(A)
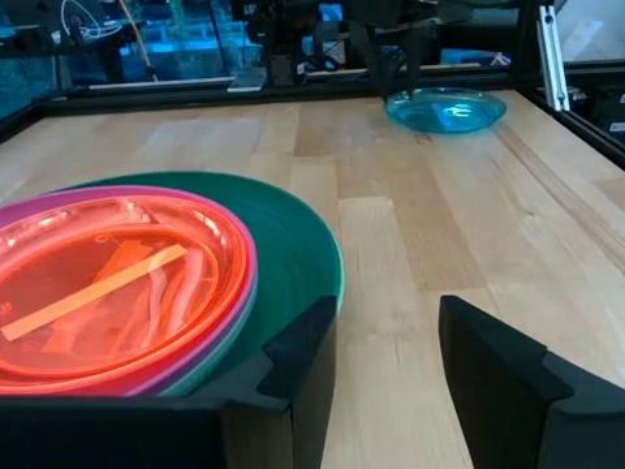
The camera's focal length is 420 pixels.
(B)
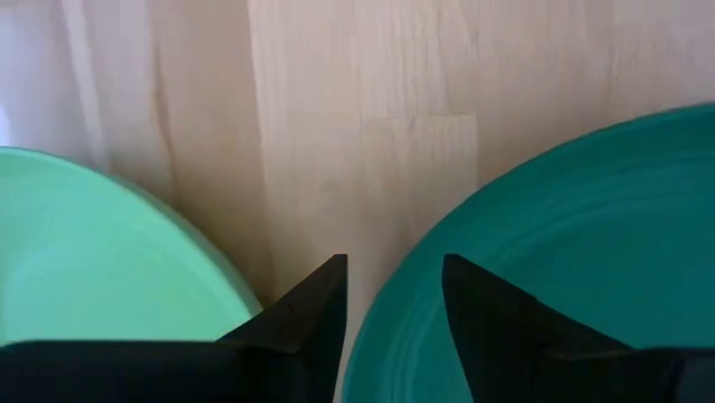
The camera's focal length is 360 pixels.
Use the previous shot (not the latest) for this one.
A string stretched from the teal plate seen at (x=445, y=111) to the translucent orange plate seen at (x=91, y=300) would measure 46.2 centimetres.
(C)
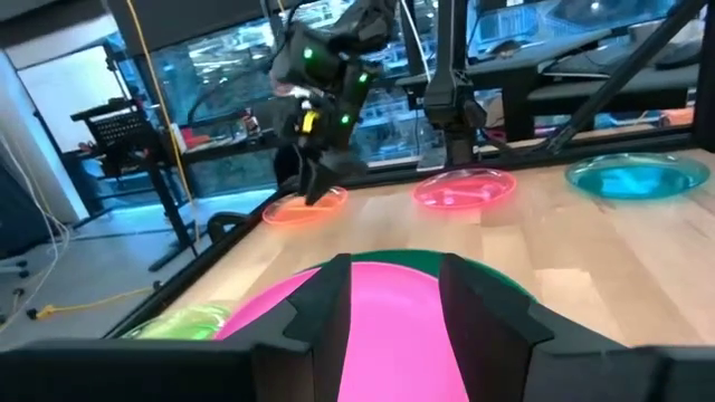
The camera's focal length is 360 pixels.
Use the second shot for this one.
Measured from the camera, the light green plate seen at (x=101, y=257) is 19.3 centimetres away.
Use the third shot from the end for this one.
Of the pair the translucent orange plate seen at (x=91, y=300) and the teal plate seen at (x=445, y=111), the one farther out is the teal plate.
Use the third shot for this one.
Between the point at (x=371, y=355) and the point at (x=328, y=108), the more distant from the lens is the point at (x=328, y=108).
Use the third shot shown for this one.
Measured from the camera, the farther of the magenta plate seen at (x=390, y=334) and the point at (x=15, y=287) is the point at (x=15, y=287).
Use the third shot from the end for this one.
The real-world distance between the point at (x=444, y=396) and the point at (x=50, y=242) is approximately 24.1 centimetres.
